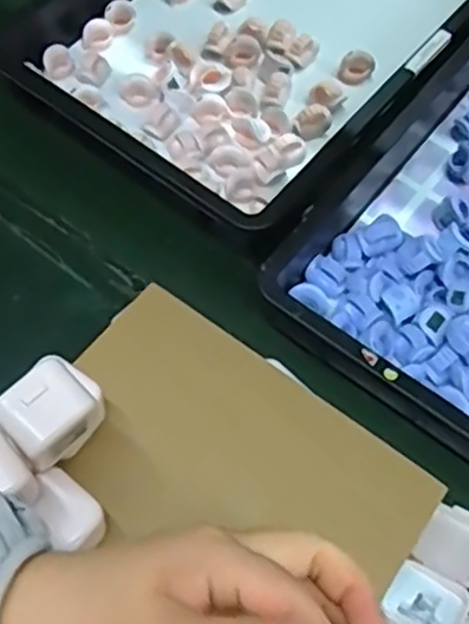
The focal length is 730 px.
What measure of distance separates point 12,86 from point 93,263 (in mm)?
233

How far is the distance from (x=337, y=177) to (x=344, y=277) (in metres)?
0.090

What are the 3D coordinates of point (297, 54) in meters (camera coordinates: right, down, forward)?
(0.069, -0.284, 0.791)

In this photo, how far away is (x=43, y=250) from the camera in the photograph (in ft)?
2.178

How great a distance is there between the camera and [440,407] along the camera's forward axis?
0.546 m

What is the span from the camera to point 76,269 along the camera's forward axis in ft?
2.207

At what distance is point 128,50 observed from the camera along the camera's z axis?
79.7cm

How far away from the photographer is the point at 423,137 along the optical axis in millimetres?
754

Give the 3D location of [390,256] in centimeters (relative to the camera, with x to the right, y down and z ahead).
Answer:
(13.9, -5.0, 65.6)

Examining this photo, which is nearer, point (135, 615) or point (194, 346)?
point (135, 615)

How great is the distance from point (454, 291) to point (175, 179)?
26.0 centimetres

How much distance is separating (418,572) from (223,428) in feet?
0.610

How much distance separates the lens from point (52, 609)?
0.855 ft

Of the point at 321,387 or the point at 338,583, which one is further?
the point at 321,387

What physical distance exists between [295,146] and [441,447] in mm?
317

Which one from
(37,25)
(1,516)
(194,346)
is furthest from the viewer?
(37,25)

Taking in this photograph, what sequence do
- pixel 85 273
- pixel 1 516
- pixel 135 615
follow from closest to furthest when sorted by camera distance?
pixel 135 615, pixel 1 516, pixel 85 273

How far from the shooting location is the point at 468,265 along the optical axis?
0.651 metres

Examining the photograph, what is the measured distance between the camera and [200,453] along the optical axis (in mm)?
621

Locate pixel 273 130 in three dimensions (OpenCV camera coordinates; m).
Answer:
(0.040, -0.186, 0.735)

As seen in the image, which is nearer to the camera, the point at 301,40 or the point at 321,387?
the point at 321,387

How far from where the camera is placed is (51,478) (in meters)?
0.475

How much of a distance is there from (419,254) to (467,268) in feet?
0.161
